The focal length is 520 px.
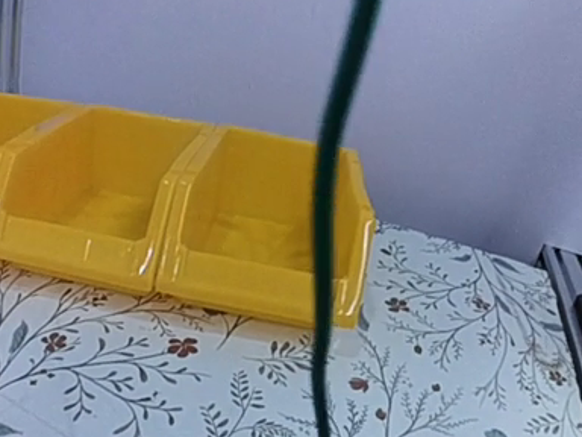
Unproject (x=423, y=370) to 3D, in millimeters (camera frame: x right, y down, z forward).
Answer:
(83, 95, 306)

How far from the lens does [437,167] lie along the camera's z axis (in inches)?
21.13

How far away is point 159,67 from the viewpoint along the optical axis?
0.586 metres

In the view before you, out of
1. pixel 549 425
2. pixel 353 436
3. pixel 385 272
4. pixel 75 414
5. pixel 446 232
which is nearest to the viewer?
pixel 75 414

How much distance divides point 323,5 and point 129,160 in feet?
0.839

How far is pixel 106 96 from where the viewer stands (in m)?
0.621

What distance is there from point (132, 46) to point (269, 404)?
1.585ft

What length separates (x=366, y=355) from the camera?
12.26 inches

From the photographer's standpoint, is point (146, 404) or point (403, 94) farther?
point (403, 94)

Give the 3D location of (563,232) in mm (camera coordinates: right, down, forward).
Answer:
(302, 14, 521)

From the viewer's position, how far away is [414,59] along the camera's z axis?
505mm

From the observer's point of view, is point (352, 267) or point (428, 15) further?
point (428, 15)

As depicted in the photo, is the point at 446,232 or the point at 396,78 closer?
the point at 396,78

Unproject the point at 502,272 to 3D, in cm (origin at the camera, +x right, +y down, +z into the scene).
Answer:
(19.5, 4.9, 44.9)

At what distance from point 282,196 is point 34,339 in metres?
0.237

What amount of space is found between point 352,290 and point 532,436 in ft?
0.459

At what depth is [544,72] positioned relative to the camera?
470mm

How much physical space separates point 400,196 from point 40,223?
38.2 centimetres

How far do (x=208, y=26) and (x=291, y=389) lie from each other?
0.427 m

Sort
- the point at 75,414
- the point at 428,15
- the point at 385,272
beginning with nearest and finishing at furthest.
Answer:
the point at 75,414, the point at 385,272, the point at 428,15

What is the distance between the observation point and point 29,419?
0.216 m

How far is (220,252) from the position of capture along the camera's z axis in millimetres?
389

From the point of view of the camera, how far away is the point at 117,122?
1.380 feet
